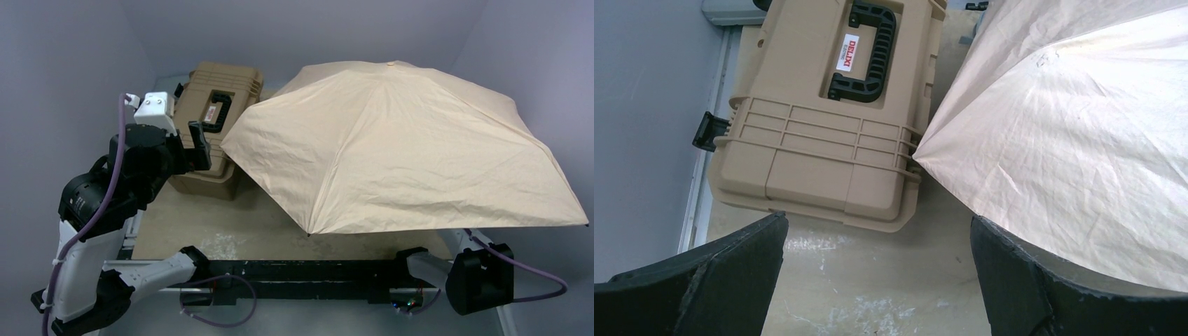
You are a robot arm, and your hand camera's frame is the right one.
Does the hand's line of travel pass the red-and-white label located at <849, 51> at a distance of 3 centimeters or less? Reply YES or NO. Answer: NO.
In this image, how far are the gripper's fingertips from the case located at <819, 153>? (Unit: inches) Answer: The gap is 8.2 inches.
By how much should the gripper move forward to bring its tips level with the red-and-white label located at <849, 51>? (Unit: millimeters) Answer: 302 millimeters.
